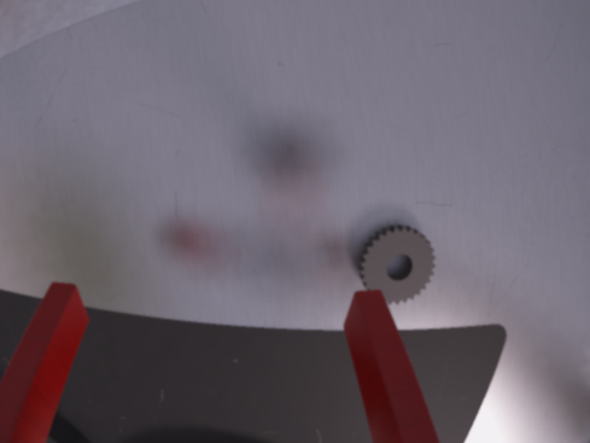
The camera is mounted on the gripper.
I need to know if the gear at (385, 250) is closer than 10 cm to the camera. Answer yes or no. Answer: no
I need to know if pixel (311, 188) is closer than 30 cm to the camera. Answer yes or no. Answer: yes
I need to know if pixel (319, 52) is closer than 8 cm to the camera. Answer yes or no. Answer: no
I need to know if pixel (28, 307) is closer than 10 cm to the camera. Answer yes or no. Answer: no
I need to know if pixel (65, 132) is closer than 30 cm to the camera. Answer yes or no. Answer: yes
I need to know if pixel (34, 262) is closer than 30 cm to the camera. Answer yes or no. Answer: yes
